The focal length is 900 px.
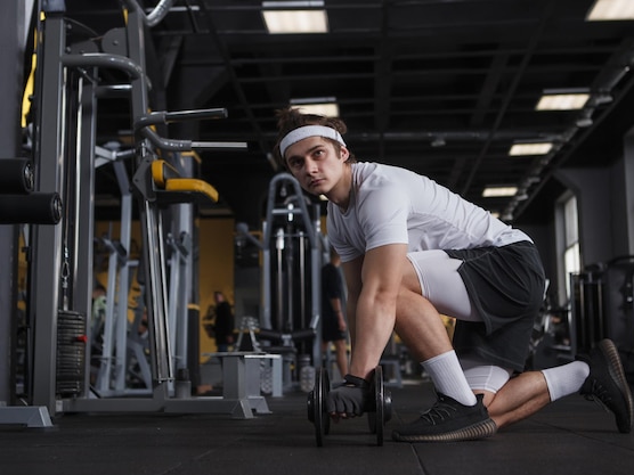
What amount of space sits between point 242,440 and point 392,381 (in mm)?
7077

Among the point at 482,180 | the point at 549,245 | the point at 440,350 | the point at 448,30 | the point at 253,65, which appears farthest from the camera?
the point at 549,245

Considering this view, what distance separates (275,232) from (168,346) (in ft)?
17.7

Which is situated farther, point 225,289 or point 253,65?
point 225,289

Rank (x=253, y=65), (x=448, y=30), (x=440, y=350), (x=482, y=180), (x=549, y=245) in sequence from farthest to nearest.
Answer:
(x=549, y=245), (x=482, y=180), (x=253, y=65), (x=448, y=30), (x=440, y=350)

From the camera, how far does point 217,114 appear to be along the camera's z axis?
3290mm

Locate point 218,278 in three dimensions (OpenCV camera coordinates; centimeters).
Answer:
(-188, 78, 1709)

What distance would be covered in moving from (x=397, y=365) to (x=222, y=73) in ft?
11.7

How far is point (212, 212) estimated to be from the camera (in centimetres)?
1762

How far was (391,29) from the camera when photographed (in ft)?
27.9

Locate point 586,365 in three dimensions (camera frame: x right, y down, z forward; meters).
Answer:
(0.74, 0.35, 2.46)

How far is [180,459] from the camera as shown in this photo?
75.8 inches

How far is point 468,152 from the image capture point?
1348 centimetres

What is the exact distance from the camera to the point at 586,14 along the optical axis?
8.42 metres

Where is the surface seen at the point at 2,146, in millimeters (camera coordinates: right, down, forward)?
(-1239, -360, 3544)

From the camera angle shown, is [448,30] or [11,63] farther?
[448,30]

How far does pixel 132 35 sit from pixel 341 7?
4.27 meters

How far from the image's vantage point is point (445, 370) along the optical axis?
87.7 inches

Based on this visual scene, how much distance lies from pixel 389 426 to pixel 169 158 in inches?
197

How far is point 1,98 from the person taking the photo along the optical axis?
3.59 m

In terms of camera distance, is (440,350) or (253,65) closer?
(440,350)

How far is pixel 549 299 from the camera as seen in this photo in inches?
463

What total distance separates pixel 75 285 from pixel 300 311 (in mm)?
5247
